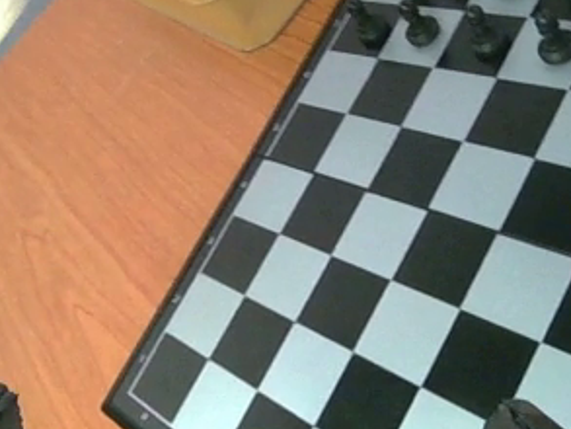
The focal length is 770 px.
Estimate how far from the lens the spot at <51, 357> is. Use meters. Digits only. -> 0.414
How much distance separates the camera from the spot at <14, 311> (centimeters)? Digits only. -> 44.9
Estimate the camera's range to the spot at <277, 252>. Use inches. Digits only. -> 13.4
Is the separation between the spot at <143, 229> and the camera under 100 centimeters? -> Yes.
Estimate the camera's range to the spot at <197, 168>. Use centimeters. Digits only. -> 41.9
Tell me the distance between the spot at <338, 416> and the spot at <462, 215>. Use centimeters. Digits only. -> 9.0
